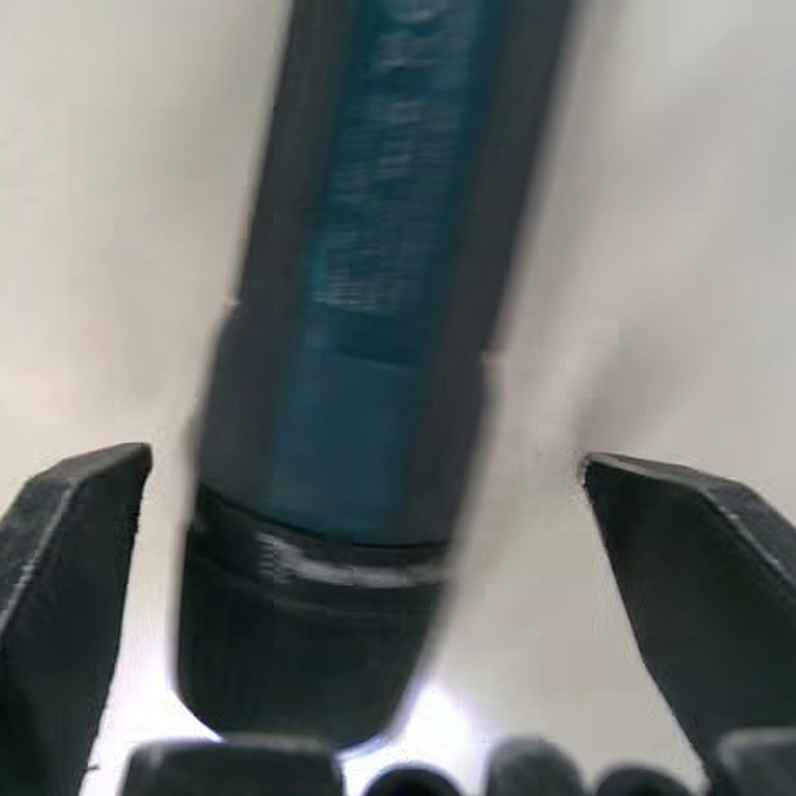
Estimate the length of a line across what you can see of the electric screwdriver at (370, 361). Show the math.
Actual span: about 3.5 cm
Edge pixels: (222, 329), (485, 386)
Span in the image = sqrt((485 - 222)^2 + (386 - 329)^2) = 269 px
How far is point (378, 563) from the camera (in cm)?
8.4
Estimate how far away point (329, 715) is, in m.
0.09
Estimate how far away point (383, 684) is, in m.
0.09
